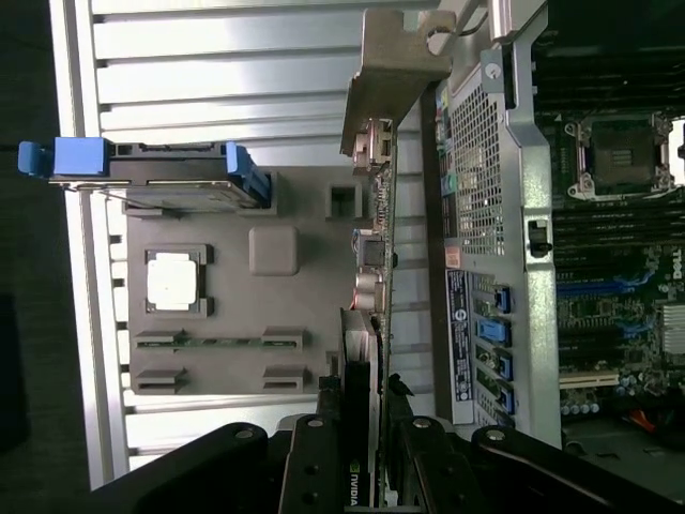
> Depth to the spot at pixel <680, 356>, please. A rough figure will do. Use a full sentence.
The camera depth at the spot at pixel <680, 356> is 38 centimeters.
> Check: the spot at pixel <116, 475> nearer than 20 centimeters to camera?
No.
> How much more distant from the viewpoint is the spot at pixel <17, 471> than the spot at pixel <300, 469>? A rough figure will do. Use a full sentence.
The extra depth of the spot at pixel <17, 471> over the spot at pixel <300, 469> is 113 centimeters.
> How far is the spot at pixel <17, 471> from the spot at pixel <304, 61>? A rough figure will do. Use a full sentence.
The distance of the spot at pixel <17, 471> from the spot at pixel <304, 61> is about 146 centimeters.
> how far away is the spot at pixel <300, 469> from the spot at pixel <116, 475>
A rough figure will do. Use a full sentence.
Going straight from the spot at pixel <116, 475> to the spot at pixel <300, 469> covers 40 centimeters.
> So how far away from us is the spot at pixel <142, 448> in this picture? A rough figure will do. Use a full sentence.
Along the camera's viewing axis, the spot at pixel <142, 448> is 39 centimeters out.
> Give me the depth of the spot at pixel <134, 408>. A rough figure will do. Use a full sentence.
The distance between the lens and the spot at pixel <134, 408> is 39 centimeters.
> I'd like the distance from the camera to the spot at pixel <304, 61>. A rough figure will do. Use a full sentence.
The camera depth at the spot at pixel <304, 61> is 39 centimeters.
